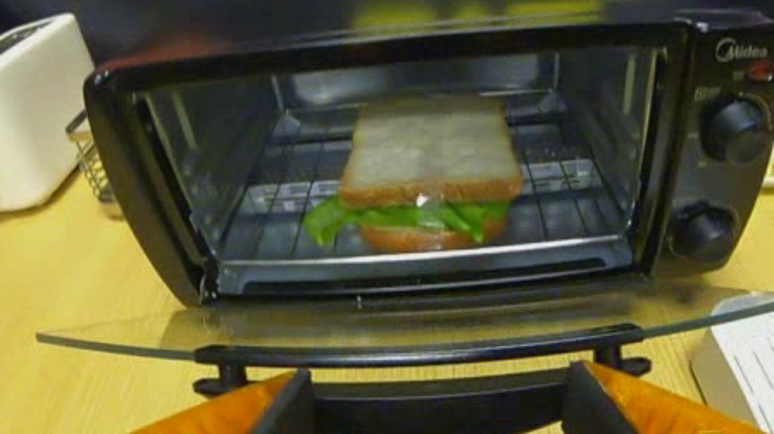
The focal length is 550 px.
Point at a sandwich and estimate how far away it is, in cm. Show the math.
Position in the image: (431, 167)
Opposite edges: (342, 174), (521, 174)
Span in the image = 521 - 342 = 179 px
True span ≈ 9.7 cm
Depth = focal length × true span / span in the image = 550 × 9.7 / 179 = 29.8 cm
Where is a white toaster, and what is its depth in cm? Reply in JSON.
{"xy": [4, 99], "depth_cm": 36.6}
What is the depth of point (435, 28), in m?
0.22
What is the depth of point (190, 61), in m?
0.21
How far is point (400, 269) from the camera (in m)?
0.29
